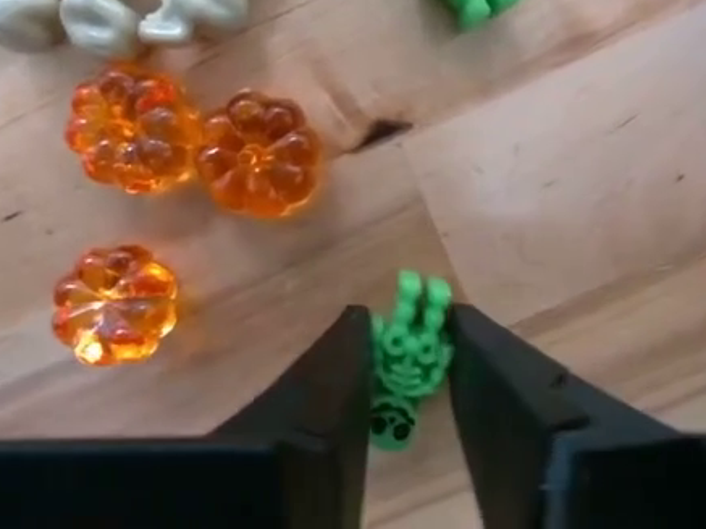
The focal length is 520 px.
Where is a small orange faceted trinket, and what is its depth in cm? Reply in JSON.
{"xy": [115, 317], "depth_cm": 9.7}
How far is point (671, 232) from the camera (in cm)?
9.8
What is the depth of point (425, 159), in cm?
9.8
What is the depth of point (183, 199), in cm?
10.2
